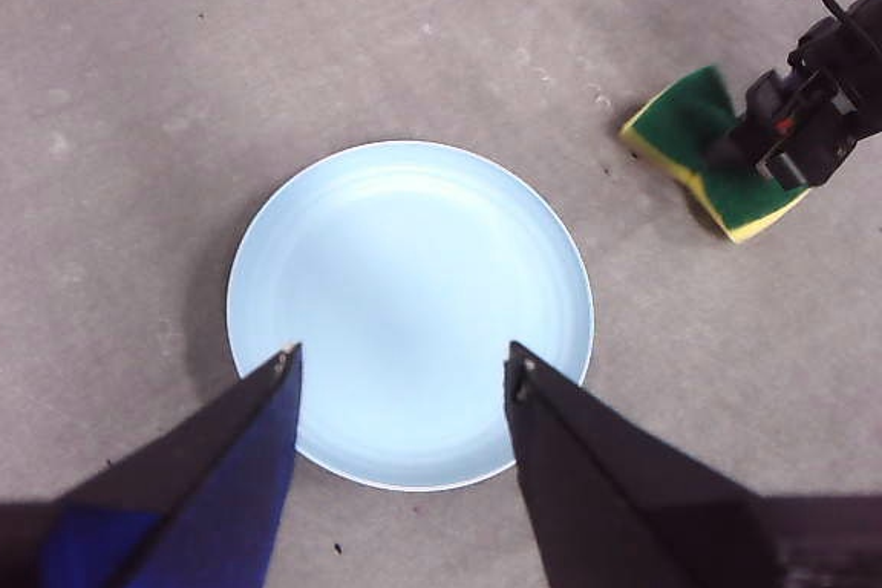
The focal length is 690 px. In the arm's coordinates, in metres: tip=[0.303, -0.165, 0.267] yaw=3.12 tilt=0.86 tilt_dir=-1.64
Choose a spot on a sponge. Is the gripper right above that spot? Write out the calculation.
Sponge: at (672, 132)
Going straight down, the gripper lands at: (378, 520)
Offset right in the picture ≈ 0.182 m
Offset up in the picture ≈ 0.226 m
Picture right, in the arm's axes = (cos(yaw), sin(yaw)) = (cos(3.12), sin(3.12)) = (-1.000, 0.022)
Picture up, in the arm's axes = (-sin(yaw), cos(yaw)) = (-0.022, -1.000)
Move = offset right × picture right + offset up × picture up = 0.182 × (-1.000, 0.022) + 0.226 × (-0.022, -1.000) = (-0.187, -0.222) m
Target = tip + move = (0.303, -0.165) + (-0.187, -0.222) = (0.116, -0.387) m
Length of the move = √((-0.187)² + (-0.222)²) = 0.290 m
Lined up (within 0.02 m)? 0.290 ≥ 0.02, so no
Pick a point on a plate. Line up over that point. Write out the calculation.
Plate: at (403, 256)
Going straight down, the gripper lands at: (378, 520)
Offset right in the picture ≈ 0.012 m
Offset up in the picture ≈ 0.145 m
Picture right, in the arm's axes = (cos(yaw), sin(yaw)) = (cos(3.12), sin(3.12)) = (-1.000, 0.022)
Picture up, in the arm's axes = (-sin(yaw), cos(yaw)) = (-0.022, -1.000)
Move = offset right × picture right + offset up × picture up = 0.012 × (-1.000, 0.022) + 0.145 × (-0.022, -1.000) = (-0.015, -0.145) m
Target = tip + move = (0.303, -0.165) + (-0.015, -0.145) = (0.288, -0.310) m
Length of the move = √((-0.015)² + (-0.145)²) = 0.146 m
Already lined up (within 0.02 m)? 0.146 ≥ 0.02, so no
